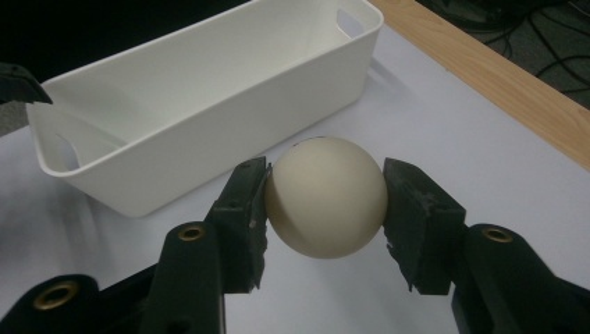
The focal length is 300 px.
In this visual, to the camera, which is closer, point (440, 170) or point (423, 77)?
point (440, 170)

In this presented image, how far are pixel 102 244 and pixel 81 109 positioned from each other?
0.118 m

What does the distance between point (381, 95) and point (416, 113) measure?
4.3 cm

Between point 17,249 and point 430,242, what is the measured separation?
1.124ft

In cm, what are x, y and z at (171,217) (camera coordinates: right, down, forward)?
(-11.0, 4.6, 27.1)

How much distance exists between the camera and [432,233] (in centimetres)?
7.0

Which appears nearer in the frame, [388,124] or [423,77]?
[388,124]

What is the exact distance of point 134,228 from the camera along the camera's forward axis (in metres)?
0.267

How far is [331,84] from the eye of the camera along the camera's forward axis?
0.274 m

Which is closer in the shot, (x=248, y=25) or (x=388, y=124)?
(x=248, y=25)

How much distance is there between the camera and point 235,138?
0.254m

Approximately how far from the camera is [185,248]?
0.207ft

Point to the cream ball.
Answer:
(324, 196)

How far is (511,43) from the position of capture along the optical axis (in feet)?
4.366

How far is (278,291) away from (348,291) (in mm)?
54

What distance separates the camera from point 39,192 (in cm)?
29.4

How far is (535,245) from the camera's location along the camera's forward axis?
9.67 inches

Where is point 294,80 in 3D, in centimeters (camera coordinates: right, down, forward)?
(0.0, -6.8, 24.0)
